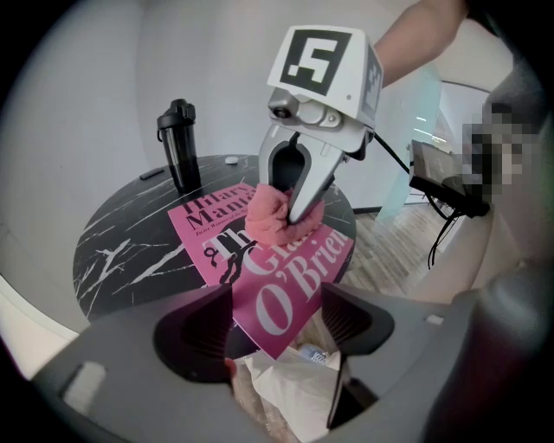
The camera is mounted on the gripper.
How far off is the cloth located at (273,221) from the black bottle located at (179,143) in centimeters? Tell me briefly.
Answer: Around 29.7 cm, point to point.
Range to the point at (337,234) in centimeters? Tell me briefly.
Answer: It's about 17.4 cm away.
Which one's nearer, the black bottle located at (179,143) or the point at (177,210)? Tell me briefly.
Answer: the point at (177,210)
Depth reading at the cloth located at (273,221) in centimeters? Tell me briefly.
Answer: Roughly 13.8 cm.
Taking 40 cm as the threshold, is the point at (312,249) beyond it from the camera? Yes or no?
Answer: no
